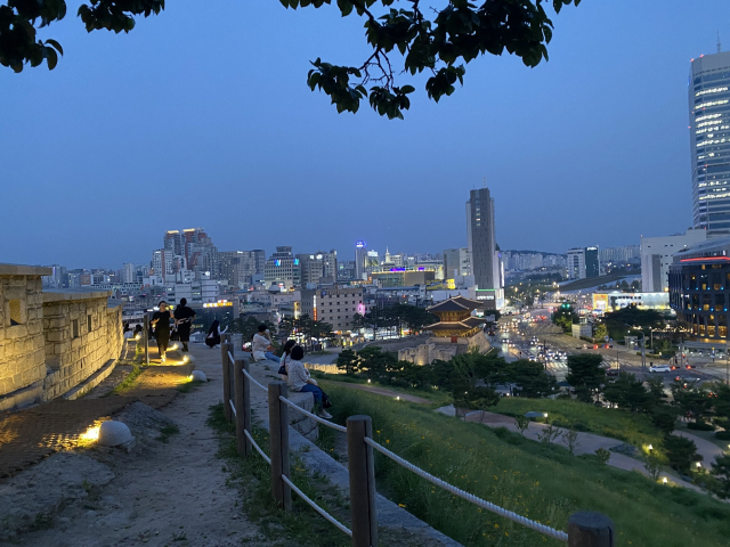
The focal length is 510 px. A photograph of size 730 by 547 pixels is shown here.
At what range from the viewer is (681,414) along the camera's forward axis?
84.3 ft

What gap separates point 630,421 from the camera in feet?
82.4

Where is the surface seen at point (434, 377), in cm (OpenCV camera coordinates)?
(491, 743, 3631)

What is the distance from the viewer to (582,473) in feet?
42.0

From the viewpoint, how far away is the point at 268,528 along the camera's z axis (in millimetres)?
3789

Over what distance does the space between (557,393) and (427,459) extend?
33523mm

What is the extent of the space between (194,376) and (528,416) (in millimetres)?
17437

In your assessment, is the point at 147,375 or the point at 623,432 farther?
the point at 623,432

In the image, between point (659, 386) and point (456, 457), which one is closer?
point (456, 457)

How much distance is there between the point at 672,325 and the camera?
67.5 m

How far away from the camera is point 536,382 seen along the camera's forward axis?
32.9 m

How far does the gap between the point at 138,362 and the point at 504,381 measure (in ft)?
86.2

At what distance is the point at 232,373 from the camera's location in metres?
7.47

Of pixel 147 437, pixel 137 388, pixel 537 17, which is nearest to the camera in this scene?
pixel 537 17

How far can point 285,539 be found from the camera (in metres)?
3.64

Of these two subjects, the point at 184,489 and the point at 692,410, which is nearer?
the point at 184,489

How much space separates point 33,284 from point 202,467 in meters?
4.14

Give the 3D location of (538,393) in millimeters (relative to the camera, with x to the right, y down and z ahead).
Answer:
(11468, 7934, 33625)

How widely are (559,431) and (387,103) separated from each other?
19295mm

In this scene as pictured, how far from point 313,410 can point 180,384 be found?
4472mm

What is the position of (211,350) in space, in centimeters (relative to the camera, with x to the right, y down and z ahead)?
(-542, 272, 1803)

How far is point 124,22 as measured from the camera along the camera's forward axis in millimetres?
3984

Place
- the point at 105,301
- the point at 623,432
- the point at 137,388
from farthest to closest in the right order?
the point at 623,432, the point at 105,301, the point at 137,388
